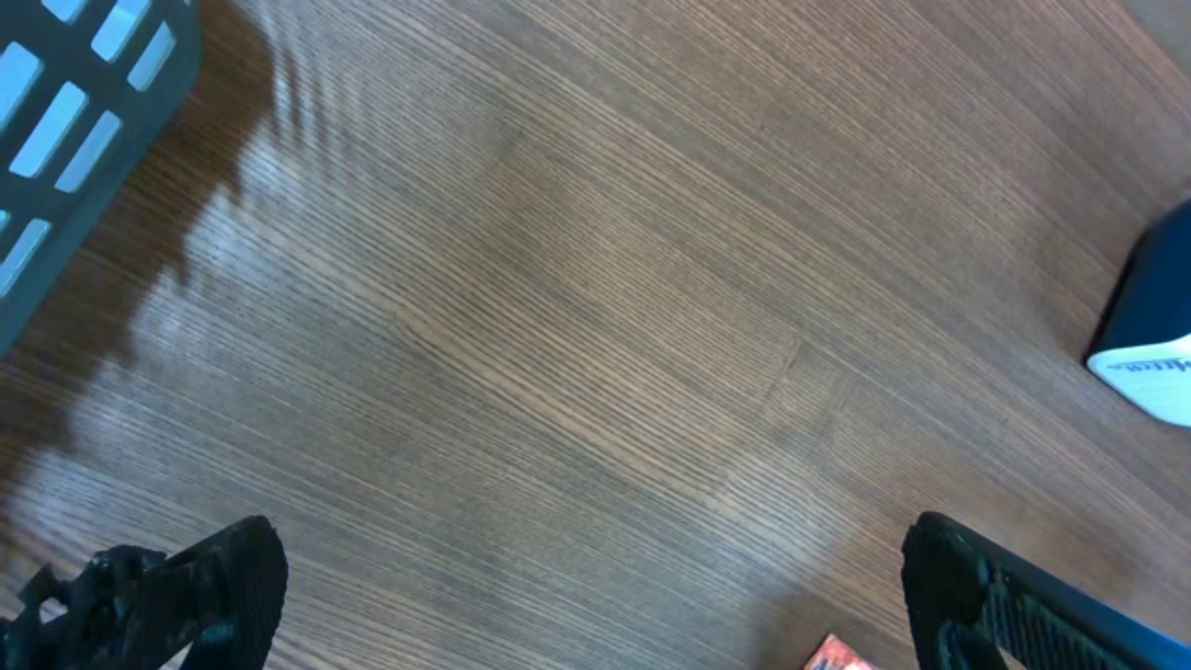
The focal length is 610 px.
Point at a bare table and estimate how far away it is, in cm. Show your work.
Location: (557, 280)
Endpoints: (25, 335), (1087, 335)
Size in the image = 1087 - 25 = 1062 px
True size ~ 50.1 cm
Distance from the camera = focal length * true size / size in the image = 610 * 50.1 / 1062 = 28.8 cm
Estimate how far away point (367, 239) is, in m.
0.244
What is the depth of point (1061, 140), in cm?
34.1
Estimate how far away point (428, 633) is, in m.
0.247
